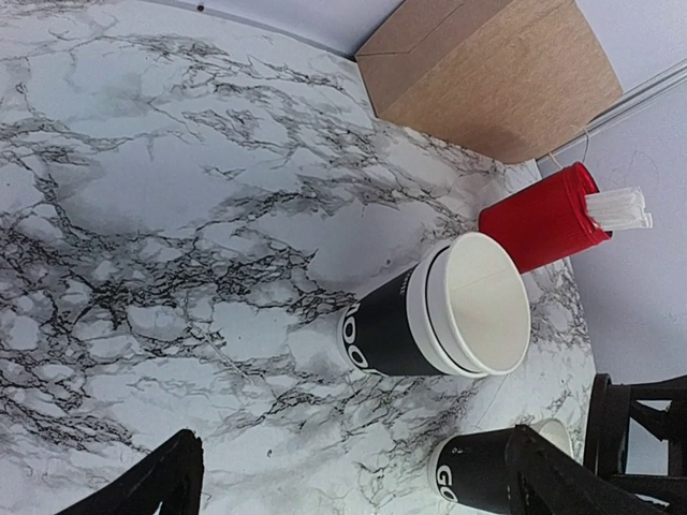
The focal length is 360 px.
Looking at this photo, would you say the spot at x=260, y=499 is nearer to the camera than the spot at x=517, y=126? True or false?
True
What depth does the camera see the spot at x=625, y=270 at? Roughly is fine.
Approximately 0.60 m.
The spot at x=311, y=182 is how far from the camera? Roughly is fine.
Around 0.32 m.
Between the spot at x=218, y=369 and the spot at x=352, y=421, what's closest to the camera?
I'd say the spot at x=218, y=369.
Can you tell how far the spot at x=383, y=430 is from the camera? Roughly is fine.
That's 0.28 m.
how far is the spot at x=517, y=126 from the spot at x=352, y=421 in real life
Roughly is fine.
It comes to 0.44 m.
